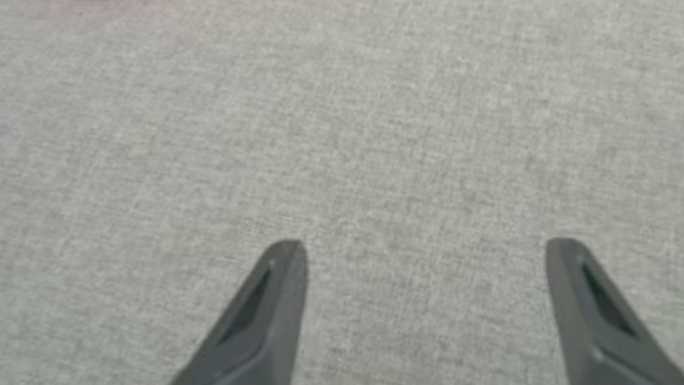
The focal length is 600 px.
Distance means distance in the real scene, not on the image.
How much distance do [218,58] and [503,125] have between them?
0.097 meters

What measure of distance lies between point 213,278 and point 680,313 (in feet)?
0.387

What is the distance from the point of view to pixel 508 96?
0.177m

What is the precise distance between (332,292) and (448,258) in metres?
0.031

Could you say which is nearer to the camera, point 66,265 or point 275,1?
point 66,265

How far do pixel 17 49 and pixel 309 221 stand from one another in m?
0.137

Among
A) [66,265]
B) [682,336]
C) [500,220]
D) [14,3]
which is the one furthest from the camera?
[14,3]

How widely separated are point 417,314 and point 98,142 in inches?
4.45

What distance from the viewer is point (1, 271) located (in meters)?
0.180

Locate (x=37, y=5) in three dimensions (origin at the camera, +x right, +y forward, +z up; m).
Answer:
(-0.114, 0.249, 0.071)

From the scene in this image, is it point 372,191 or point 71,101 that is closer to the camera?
point 372,191

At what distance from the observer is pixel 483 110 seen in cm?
17.5

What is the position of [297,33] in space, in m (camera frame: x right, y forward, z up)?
(-0.014, 0.209, 0.053)

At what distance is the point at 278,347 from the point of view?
8.7 cm

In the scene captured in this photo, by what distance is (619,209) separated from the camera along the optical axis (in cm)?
14.9

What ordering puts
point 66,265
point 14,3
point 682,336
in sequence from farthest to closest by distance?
point 14,3 > point 66,265 > point 682,336

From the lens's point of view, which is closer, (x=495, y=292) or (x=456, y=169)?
(x=495, y=292)

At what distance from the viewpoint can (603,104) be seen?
16.9 centimetres

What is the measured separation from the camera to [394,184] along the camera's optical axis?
0.547 feet

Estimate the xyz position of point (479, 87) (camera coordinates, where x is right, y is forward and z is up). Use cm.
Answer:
(4.2, 18.1, 3.2)

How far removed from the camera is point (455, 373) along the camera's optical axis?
138mm

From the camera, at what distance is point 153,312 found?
0.535 ft

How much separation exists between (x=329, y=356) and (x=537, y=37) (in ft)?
0.395
